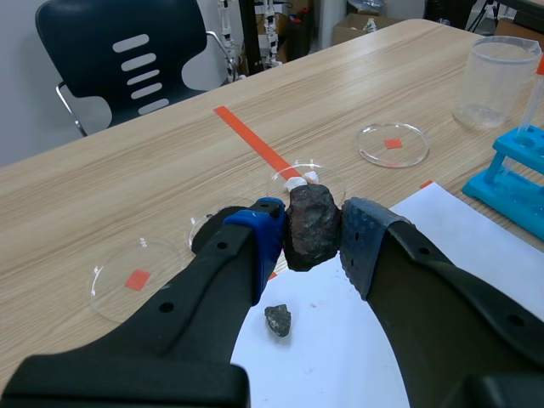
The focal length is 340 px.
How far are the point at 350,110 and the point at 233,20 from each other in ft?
4.94

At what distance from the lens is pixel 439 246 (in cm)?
32.0

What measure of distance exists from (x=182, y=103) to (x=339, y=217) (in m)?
0.49

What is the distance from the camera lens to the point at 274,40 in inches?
72.38

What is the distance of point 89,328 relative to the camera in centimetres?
29.1

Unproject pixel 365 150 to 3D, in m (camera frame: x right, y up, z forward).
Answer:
(0.116, 0.076, 0.428)

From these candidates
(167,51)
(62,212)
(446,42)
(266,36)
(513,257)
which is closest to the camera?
(513,257)

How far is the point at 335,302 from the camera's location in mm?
290

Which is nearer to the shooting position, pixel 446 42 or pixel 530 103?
pixel 530 103

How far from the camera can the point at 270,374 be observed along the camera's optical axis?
25.4 centimetres

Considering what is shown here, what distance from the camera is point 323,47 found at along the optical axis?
83.77 inches

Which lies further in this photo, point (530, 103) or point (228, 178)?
point (228, 178)

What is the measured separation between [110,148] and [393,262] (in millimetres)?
473

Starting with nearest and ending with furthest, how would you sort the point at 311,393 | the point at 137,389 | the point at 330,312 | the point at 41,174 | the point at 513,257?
the point at 137,389, the point at 311,393, the point at 330,312, the point at 513,257, the point at 41,174

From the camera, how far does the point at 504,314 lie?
2.84 inches

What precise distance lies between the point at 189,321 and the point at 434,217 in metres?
0.33

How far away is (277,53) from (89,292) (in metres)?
1.98

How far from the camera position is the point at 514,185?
13.83 inches

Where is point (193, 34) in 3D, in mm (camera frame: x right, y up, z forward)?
(-245, 528, 996)

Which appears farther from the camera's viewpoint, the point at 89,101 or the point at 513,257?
the point at 89,101

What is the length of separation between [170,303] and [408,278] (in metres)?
0.07

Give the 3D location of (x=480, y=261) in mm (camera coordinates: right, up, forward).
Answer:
(189, -47, 305)

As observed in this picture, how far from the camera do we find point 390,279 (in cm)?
10.8
